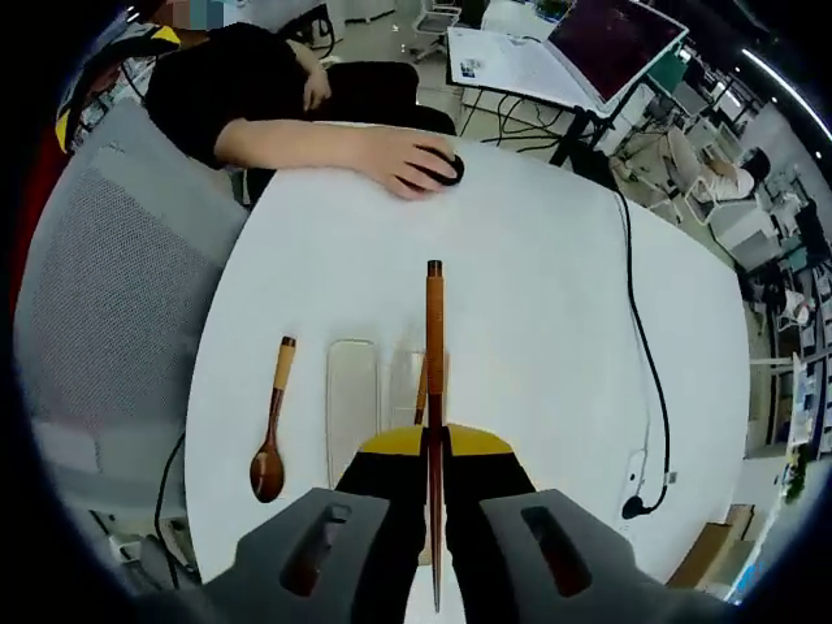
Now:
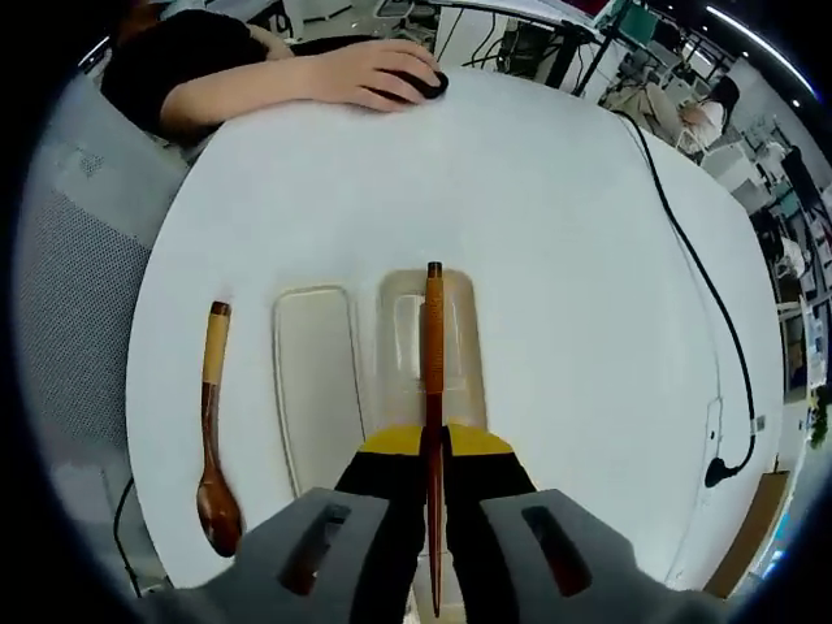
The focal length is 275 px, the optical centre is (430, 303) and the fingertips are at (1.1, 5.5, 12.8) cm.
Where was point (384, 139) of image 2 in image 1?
[408, 222]
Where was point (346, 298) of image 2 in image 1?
[375, 351]
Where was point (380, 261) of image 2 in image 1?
[398, 327]
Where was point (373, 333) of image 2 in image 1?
[391, 374]
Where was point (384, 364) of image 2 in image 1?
[395, 397]
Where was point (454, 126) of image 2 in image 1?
[465, 211]
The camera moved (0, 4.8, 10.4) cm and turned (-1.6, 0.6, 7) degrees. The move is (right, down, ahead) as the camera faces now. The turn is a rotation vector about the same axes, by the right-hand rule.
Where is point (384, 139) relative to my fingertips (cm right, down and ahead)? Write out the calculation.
Match in image 1: (408, 222)
Lens distortion: too large to triangulate
Estimated depth: about 20.7 cm
Right of the camera: about -4.0 cm
Down from the camera: about -14.3 cm
From the fingertips = (right, down, depth) - fingertips = (-4.0, -14.3, 20.7) - (1.1, 5.5, 12.8) = (-5.1, -19.8, 7.9) cm
If I closed now, would that point be between the fingertips? no
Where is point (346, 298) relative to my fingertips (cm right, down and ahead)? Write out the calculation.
Match in image 1: (375, 351)
Lens distortion: small
With the camera's turn undone = (375, 351) rotated by (1.6, -0.6, -7) degrees = (378, 350)
Shift in y = 350 - 298 = 52 px
Pixels from centre = 350 - 303 = 47 px
Depth = (focal length * move down - pixels from centre * move ahead) / shift = (275 * 4.8 - 47 * 10.4) / 52 = (1320 - 488.8) / 52 = 831.2 / 52 = 16.0 cm
Right of the camera = (x - centre x) * depth / focal length = (346 - 430) * 16.0 / 275 = -4.9 cm
Down from the camera = (y - centre y) * depth / focal length = (298 - 303) * 16.0 / 275 = -0.3 cm
From the fingertips = (right, down, depth) - fingertips = (-4.9, -0.3, 16.0) - (1.1, 5.5, 12.8) = (-6.0, -5.8, 3.2) cm
If I closed now, would that point be between the fingertips? no
